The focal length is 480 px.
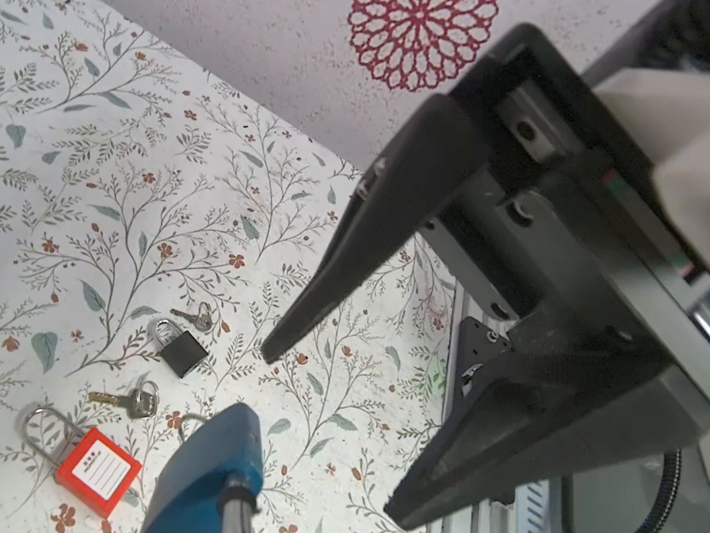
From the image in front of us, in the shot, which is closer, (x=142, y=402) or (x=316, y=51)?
(x=142, y=402)

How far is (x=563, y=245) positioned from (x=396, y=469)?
1.178ft

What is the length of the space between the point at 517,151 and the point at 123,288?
350 mm

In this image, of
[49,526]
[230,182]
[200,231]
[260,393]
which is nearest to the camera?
[49,526]

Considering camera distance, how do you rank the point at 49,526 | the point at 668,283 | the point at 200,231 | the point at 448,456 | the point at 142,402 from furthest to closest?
the point at 200,231 > the point at 142,402 > the point at 49,526 > the point at 448,456 > the point at 668,283

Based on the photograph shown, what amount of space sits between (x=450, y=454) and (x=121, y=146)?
0.468 meters

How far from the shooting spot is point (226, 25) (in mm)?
688

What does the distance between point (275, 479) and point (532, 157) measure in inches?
12.35

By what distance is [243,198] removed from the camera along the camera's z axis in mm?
549

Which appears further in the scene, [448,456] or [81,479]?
[81,479]

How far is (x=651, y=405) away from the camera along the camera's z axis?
0.452ft

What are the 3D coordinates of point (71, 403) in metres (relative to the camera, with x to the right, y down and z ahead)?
(-0.211, 0.095, 0.319)

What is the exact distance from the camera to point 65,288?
366 millimetres

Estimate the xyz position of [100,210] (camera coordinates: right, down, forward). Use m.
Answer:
(-0.245, -0.052, 0.431)

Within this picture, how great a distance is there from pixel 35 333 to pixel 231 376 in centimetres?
16.5

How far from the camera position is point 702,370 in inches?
5.48

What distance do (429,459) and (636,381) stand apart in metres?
0.059

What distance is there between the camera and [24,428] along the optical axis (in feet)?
0.927

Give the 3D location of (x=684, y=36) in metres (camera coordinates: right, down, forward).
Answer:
(0.084, -0.056, 0.163)

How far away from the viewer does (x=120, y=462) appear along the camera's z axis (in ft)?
0.978

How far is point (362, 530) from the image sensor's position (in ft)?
1.305

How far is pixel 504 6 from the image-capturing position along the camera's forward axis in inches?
25.25

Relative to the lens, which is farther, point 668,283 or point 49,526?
point 49,526
